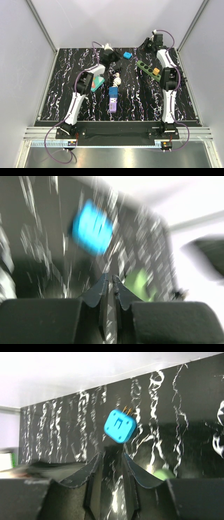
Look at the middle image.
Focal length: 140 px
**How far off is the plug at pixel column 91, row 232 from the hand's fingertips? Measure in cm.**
roughly 9.5 cm

